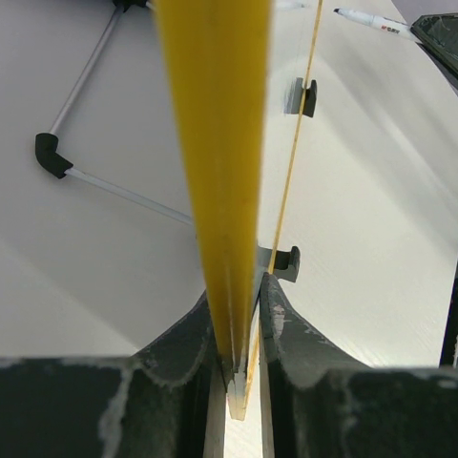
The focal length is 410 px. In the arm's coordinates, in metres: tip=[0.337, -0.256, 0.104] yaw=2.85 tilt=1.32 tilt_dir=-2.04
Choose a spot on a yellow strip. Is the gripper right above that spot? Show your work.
Yellow strip: pixel (215, 31)
Going straight down, the gripper lands at: (144, 320)
Error right in the image ≈ -0.065 m (as if seen from straight overhead; perspective puts the point's pixel right of the landing spot)
Error up in the image ≈ -0.005 m (as if seen from straight overhead; perspective puts the point's pixel above the landing spot)
Image right, in the arm's axes = (cos(yaw), sin(yaw)) = (cos(2.85), sin(2.85)) = (-0.958, 0.287)
Image up, in the arm's axes = (-sin(yaw), cos(yaw)) = (-0.287, -0.958)
Move = error right * image right + error up * image up = -0.065 * (-0.958, 0.287) + (-0.005) * (-0.287, -0.958) = (0.064, -0.014) m
New position = tip + move = (0.337, -0.256) + (0.064, -0.014) = (0.401, -0.270) m
Length of the move = sqrt(0.064^2 + (-0.014)^2) = 0.066 m
Lined up (within 0.02 m)? 0.066 >= 0.02, so no
